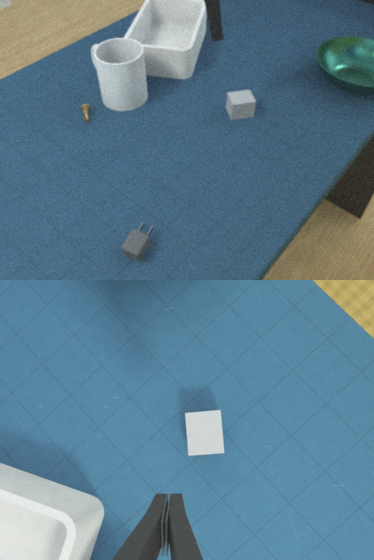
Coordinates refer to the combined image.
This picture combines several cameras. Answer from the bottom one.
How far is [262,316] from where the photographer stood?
0.279m

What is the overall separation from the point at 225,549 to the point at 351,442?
0.158 m

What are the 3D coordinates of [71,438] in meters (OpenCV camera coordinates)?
(-0.119, 0.019, 0.288)

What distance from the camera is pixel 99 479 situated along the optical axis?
0.929 ft

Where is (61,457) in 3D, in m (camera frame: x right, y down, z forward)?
(-0.130, 0.040, 0.288)

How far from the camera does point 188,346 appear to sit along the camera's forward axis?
283 millimetres

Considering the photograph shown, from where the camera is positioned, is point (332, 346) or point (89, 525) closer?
point (89, 525)

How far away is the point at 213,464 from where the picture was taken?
275 mm

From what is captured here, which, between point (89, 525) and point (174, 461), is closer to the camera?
point (89, 525)

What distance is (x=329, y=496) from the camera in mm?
264

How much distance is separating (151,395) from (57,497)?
12.8 cm

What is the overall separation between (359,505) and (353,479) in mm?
24

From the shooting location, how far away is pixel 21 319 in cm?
30.0

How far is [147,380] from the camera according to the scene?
285 millimetres

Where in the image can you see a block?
(204, 432)

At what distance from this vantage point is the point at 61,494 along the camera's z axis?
0.260m

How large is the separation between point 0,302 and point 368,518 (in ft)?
1.425

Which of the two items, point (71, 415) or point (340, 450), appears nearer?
point (340, 450)
